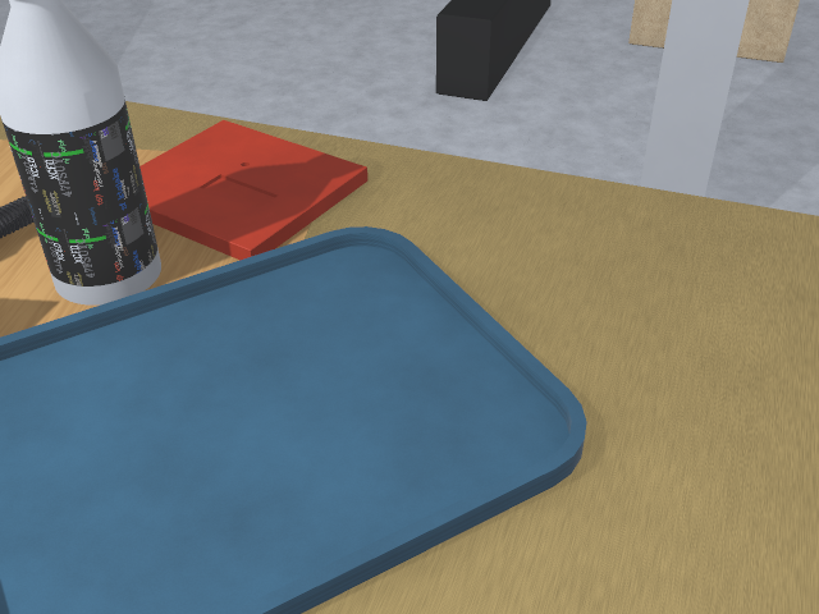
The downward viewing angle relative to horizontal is 38°.
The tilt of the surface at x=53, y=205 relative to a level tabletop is 90°.
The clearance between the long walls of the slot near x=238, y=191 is 0.02 m.
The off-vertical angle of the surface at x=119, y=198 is 0°.
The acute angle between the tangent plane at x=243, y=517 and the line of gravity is 90°.
